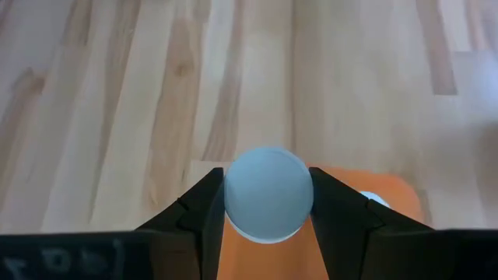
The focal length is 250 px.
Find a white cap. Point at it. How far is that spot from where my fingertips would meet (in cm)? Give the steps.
Where the fingertips would meet: at (272, 182), depth ≈ 10.9 cm
White cap: at (268, 183), depth ≈ 9.7 cm
Ahead = object depth − fingertip depth = 9.7 − 10.9 = -1.2 cm
Right of the fingertips ≈ -0.2 cm
Down from the fingertips ≈ -0.1 cm
Distance = √(ahead² + right² + down²) = √((-1.2)² + (-0.2)² + (-0.1)²) = 1.2 cm
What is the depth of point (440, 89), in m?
0.256
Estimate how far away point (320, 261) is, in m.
0.214
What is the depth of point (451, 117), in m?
0.246
